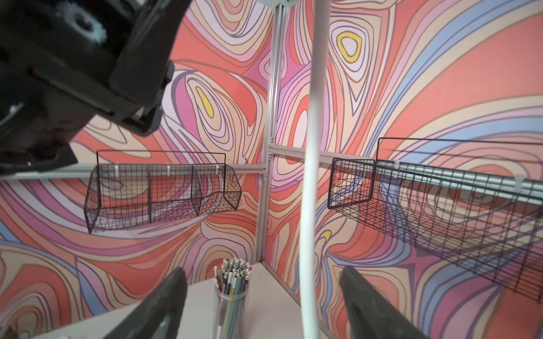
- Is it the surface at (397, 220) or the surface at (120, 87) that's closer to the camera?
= surface at (120, 87)
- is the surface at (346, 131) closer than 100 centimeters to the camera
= Yes
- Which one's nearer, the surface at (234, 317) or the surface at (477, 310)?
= surface at (477, 310)
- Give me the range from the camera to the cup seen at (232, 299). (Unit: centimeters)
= 42.5
